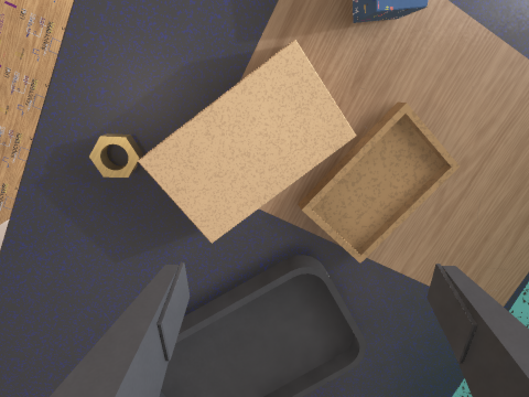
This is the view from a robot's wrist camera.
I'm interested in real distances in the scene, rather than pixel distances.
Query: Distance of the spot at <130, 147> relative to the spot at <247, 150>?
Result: 11.0 cm.
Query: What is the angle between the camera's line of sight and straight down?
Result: 18°.
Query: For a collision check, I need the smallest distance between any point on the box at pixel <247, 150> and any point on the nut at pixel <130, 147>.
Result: 0.4 cm.
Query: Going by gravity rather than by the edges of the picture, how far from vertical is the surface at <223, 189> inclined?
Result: 90°.
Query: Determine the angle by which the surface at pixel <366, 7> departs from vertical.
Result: 0°.
